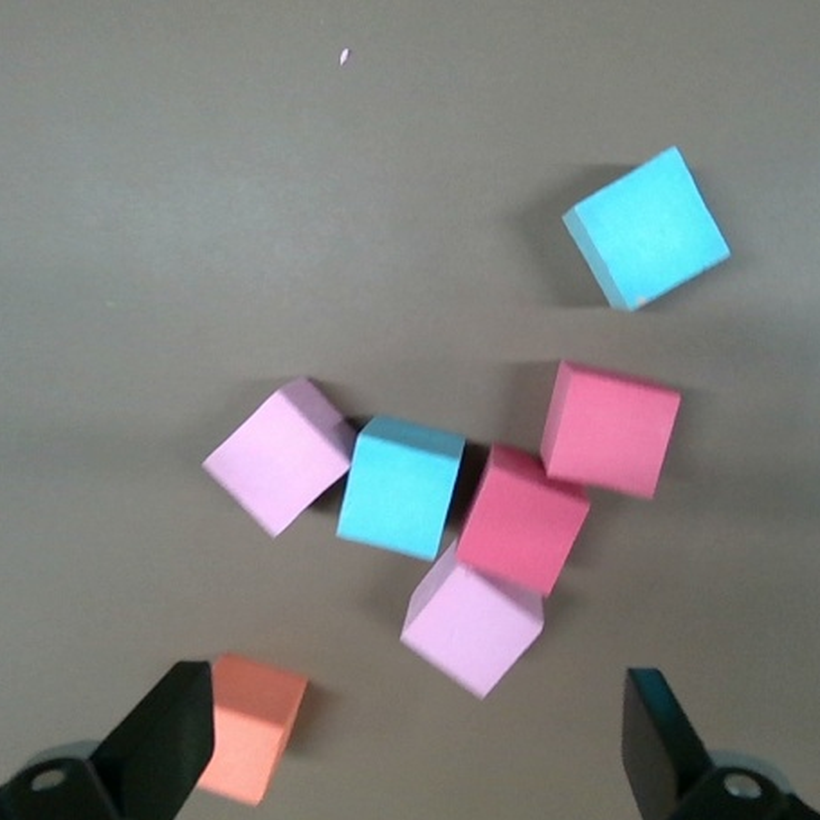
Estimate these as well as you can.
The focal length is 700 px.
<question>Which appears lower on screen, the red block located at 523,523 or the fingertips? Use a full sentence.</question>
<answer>In the frame, the fingertips appear lower than the red block located at 523,523.</answer>
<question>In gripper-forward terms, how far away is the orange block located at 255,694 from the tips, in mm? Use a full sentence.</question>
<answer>The gripper's remaining advance to be level with the orange block located at 255,694 is 284 mm.</answer>
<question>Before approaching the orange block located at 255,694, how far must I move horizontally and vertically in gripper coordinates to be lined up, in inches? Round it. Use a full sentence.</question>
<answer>To center the orange block located at 255,694 on the tool axis, the gripper moves 5 in left and 5 in down.</answer>
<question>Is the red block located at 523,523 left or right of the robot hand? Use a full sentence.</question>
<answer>Compared with the jaws, the red block located at 523,523 is off to the right.</answer>
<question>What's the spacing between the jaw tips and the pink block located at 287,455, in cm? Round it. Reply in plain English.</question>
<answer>Straight-line range from the fingertips to the pink block located at 287,455: 25 cm.</answer>
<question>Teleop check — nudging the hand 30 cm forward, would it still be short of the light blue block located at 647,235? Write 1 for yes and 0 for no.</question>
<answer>0</answer>
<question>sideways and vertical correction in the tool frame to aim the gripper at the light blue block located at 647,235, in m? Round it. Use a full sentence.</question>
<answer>In gripper coordinates, pointing the fingers straight at the light blue block located at 647,235 calls for a shift of 0.10 m right and 0.15 m up.</answer>
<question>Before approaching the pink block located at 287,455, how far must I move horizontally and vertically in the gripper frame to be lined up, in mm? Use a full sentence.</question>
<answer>In the gripper frame, pointing the fingers straight at the pink block located at 287,455 calls for a shift of 89 mm left and 34 mm up.</answer>
